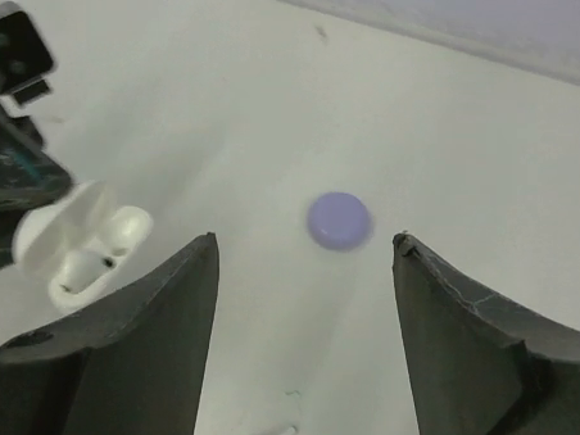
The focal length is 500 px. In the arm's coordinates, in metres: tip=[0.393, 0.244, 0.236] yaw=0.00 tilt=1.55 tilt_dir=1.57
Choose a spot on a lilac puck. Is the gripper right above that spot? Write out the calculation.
Lilac puck: at (340, 221)
Spot straight below the gripper: (314, 423)
Gap right in the image ≈ 0.021 m
Gap up in the image ≈ 0.143 m
Image right, in the arm's axes = (cos(yaw), sin(yaw)) = (cos(0.00), sin(0.00)) = (1.000, 0.000)
Image up, in the arm's axes = (-sin(yaw), cos(yaw)) = (0.000, 1.000)
Move = gap right * image right + gap up * image up = 0.021 * (1.000, 0.000) + 0.143 * (0.000, 1.000) = (0.021, 0.143) m
Goal = tip + move = (0.393, 0.244) + (0.021, 0.143) = (0.414, 0.387) m
Length of the move = sqrt(0.021^2 + 0.143^2) = 0.145 m
Lined up (within 0.02 m)? 0.145 >= 0.02, so no
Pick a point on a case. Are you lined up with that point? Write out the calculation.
Case: at (81, 250)
Spot straight below the gripper: (314, 423)
Gap right in the image ≈ -0.084 m
Gap up in the image ≈ 0.017 m
Image right, in the arm's axes = (cos(yaw), sin(yaw)) = (cos(0.00), sin(0.00)) = (1.000, 0.000)
Image up, in the arm's axes = (-sin(yaw), cos(yaw)) = (0.000, 1.000)
Move = gap right * image right + gap up * image up = -0.084 * (1.000, 0.000) + 0.017 * (0.000, 1.000) = (-0.084, 0.017) m
Goal = tip + move = (0.393, 0.244) + (-0.084, 0.017) = (0.309, 0.261) m
Length of the move = sqrt((-0.084)^2 + 0.017^2) = 0.086 m
Lined up (within 0.02 m)? 0.086 >= 0.02, so no
